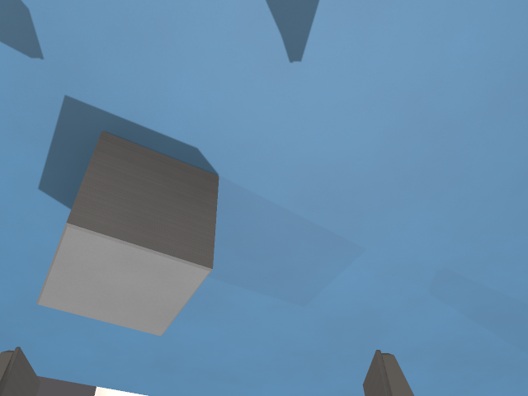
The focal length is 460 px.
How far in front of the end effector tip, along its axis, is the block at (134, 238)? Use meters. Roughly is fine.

0.06m

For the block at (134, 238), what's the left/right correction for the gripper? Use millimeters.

Left 29mm

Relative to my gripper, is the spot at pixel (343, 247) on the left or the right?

Right

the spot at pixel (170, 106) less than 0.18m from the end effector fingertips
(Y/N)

Y

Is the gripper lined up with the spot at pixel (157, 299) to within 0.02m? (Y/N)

N

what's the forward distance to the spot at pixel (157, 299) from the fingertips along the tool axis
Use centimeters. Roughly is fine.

6cm

